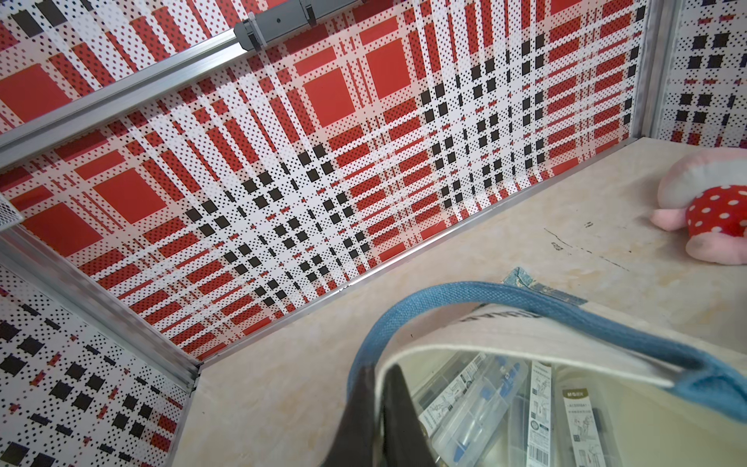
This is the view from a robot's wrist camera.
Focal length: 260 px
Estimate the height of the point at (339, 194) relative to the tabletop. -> about 18.9 cm
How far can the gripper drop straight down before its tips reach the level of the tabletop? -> about 28.8 cm
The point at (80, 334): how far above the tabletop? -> about 21.1 cm
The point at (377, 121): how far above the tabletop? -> about 28.2 cm
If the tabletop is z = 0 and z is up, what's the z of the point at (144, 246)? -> about 27.3 cm
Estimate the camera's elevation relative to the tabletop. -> about 37.4 cm
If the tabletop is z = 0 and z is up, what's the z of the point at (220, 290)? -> about 12.2 cm
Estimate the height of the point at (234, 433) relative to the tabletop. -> about 0.0 cm
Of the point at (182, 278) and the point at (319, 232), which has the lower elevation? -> the point at (319, 232)
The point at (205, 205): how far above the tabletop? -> about 28.6 cm
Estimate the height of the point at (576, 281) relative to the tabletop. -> about 0.0 cm
